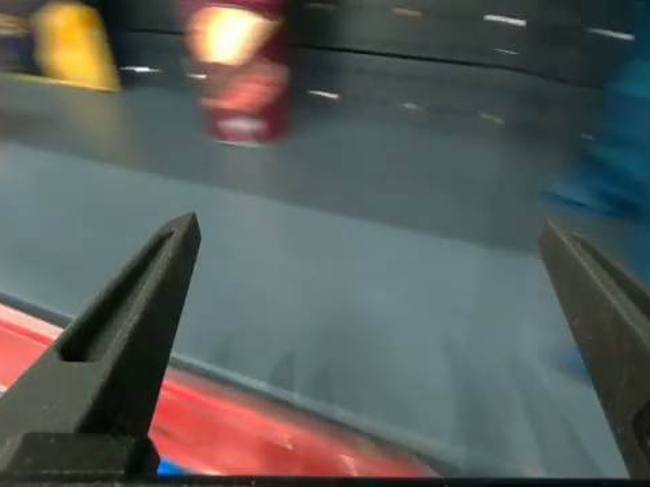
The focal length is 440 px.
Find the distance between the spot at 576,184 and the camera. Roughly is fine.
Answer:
29 centimeters
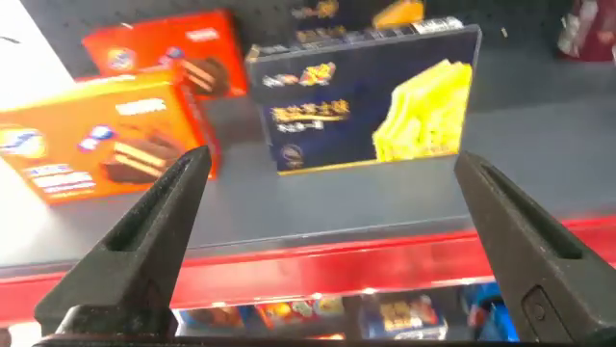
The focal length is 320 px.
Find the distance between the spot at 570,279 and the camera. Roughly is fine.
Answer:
7 centimeters
